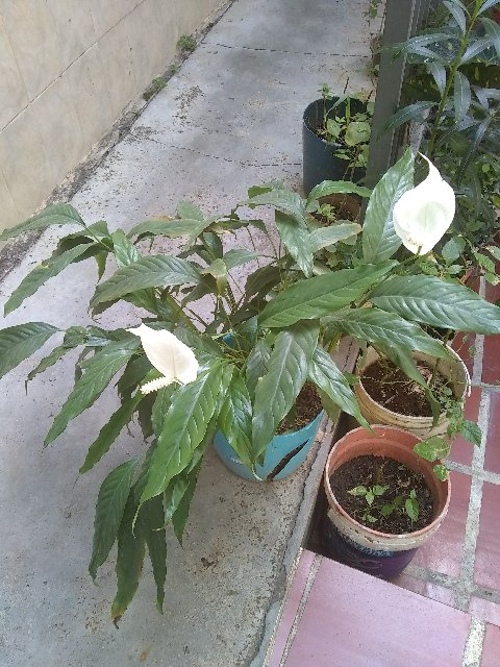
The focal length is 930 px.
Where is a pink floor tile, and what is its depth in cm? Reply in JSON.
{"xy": [374, 625], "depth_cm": 145.1}
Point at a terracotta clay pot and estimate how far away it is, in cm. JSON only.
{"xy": [361, 536], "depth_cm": 145.8}
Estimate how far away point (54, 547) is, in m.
1.516
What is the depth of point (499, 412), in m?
1.771
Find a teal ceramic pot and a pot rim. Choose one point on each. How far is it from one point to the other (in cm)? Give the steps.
Teal ceramic pot: at (274, 453), depth ≈ 147.6 cm
Pot rim: at (363, 525), depth ≈ 146.8 cm
Offset in the image plane ≈ 18.0 cm
Depth offset = 147.6 - 146.8 = 0.8 cm
Total distance = sqrt(offset in the image plane^2 + depth offset^2) = sqrt(18.0^2 + 0.8^2) = 18.0 cm
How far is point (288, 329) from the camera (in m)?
1.242
